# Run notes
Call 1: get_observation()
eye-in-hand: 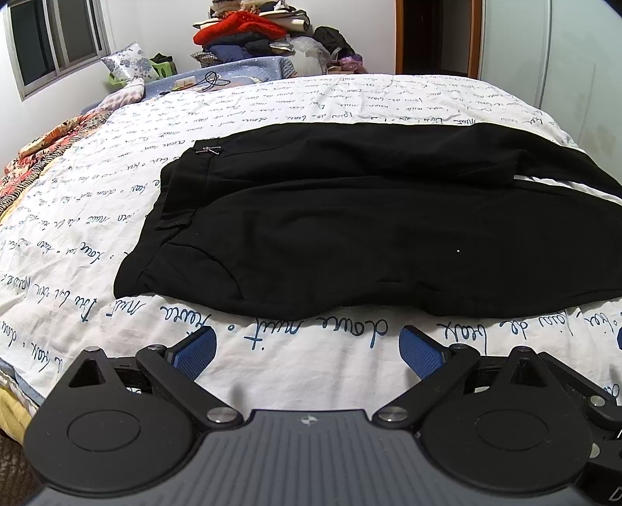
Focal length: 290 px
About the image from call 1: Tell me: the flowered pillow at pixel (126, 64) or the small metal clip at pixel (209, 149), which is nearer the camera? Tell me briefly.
The small metal clip is closer to the camera.

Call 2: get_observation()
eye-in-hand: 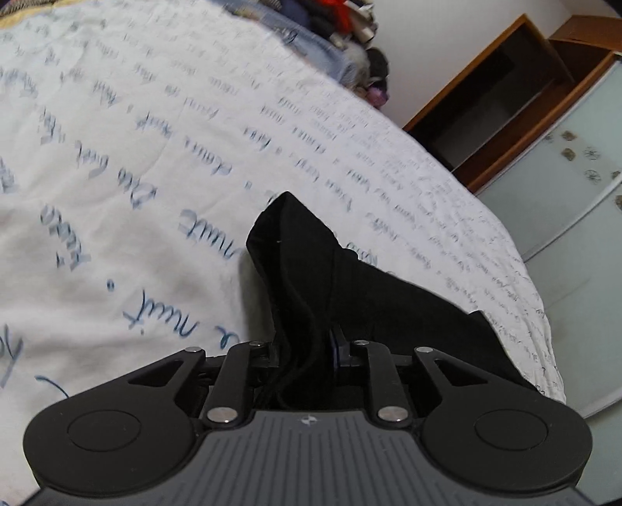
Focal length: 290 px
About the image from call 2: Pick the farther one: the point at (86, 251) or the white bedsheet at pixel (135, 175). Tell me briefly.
That would be the white bedsheet at pixel (135, 175).

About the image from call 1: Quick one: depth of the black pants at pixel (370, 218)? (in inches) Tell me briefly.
It's roughly 10.1 inches from the lens.

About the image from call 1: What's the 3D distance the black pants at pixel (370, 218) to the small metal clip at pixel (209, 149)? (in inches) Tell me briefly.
The distance is about 10.2 inches.

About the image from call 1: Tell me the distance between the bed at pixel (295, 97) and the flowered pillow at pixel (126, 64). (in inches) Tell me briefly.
It comes to 93.1 inches.

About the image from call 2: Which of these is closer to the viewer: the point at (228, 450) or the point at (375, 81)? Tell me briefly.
The nearer one is the point at (228, 450).

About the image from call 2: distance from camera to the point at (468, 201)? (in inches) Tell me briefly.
Estimated at 27.0 inches.

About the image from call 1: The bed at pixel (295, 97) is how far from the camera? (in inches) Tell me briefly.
It's roughly 23.0 inches from the lens.

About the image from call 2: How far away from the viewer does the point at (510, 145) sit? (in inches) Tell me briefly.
Around 62.8 inches.

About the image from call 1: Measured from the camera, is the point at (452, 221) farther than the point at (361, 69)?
no

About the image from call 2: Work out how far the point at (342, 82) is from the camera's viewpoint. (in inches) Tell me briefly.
Around 42.9 inches.

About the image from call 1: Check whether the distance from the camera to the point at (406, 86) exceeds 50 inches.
no

